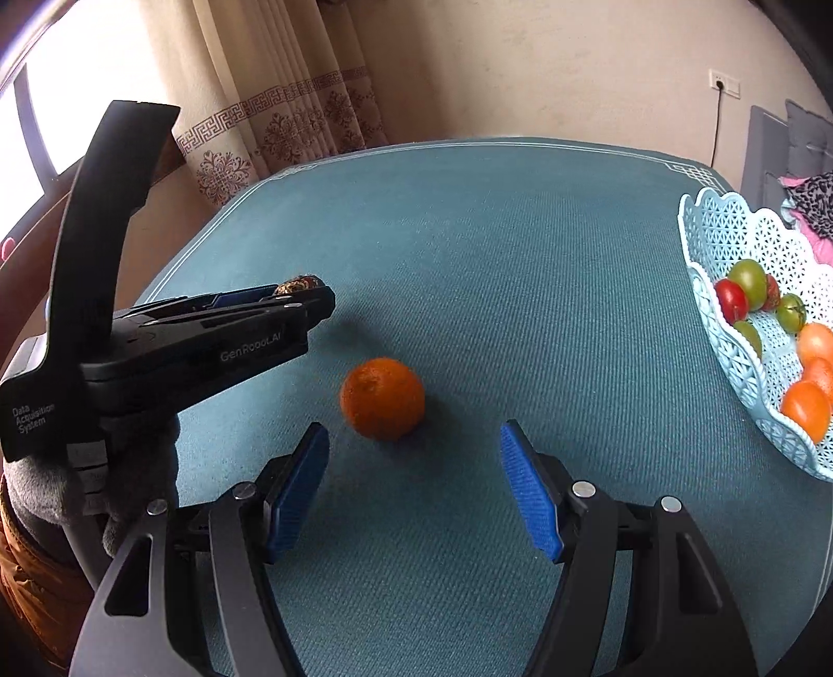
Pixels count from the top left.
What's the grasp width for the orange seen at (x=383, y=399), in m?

0.037 meters

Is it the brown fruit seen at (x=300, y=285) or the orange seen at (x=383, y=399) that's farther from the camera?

The brown fruit

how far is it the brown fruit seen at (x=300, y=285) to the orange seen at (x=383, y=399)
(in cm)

8.9 centimeters

